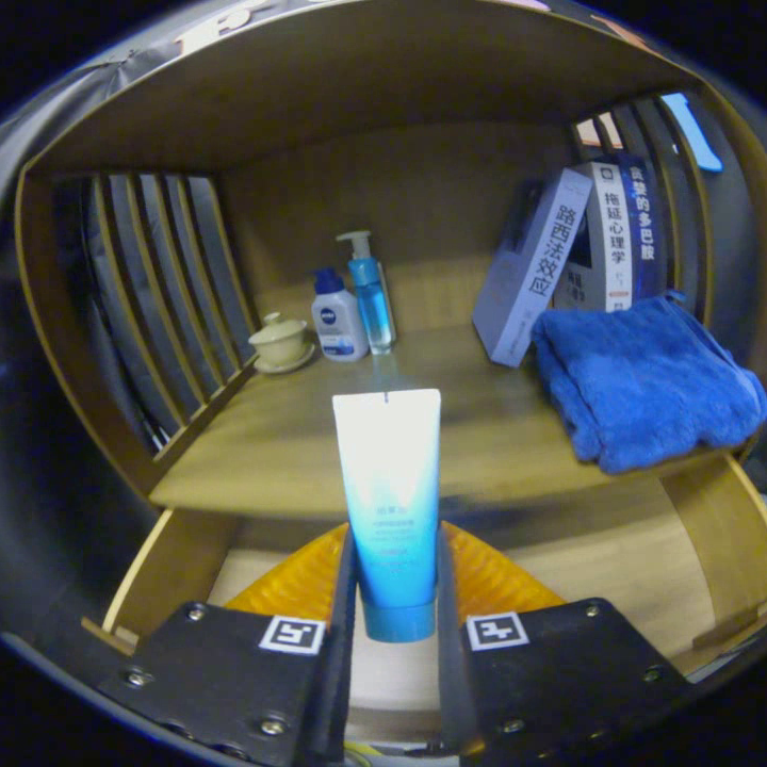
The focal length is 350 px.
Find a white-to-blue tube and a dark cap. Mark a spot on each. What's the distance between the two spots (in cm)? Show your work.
White-to-blue tube: at (390, 501), depth ≈ 11.9 cm
Dark cap: at (326, 281), depth ≈ 38.7 cm
Offset across the image ≈ 21.5 cm
Depth offset = 38.7 - 11.9 = 26.8 cm
Total distance = √(offset across the image² + depth offset²) = √(21.5² + 26.8²) = 34.4 cm
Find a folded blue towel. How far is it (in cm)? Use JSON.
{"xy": [646, 389], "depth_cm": 18.2}
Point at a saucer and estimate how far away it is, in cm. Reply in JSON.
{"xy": [287, 368], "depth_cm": 43.3}
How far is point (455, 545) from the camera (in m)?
0.12
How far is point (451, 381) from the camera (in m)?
0.35
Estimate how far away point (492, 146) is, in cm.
33.0
